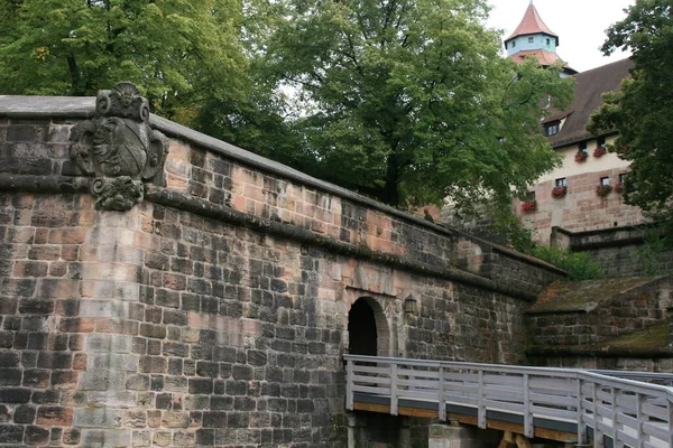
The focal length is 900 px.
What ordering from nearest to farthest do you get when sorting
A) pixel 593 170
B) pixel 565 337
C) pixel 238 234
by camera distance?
pixel 238 234, pixel 565 337, pixel 593 170

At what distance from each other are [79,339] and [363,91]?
14681 millimetres

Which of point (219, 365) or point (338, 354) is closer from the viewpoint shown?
point (219, 365)

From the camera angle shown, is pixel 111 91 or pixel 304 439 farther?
pixel 304 439

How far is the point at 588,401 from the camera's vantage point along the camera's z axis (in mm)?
11898

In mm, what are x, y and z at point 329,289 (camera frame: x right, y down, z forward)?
(-126, 1131, 15531)

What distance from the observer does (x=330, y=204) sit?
15789 mm

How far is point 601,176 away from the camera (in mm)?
34219

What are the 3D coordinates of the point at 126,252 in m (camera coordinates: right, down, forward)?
(-2.76, 0.38, 11.83)

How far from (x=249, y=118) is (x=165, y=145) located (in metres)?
12.8

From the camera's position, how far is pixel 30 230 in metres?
11.9

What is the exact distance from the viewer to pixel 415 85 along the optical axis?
2298 centimetres

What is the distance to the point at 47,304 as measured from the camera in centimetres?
1164

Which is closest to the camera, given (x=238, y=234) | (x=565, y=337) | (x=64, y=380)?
(x=64, y=380)

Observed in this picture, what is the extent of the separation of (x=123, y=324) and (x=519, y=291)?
12882 mm

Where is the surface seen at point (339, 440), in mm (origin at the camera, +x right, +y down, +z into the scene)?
(47, 3671, 15234)

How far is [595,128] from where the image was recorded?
80.9ft

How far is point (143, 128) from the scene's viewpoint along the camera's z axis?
1221 cm

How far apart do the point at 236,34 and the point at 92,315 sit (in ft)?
50.9

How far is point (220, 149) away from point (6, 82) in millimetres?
10133

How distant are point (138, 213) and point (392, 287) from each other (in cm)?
651

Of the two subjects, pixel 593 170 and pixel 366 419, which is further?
pixel 593 170

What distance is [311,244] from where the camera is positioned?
49.8 feet
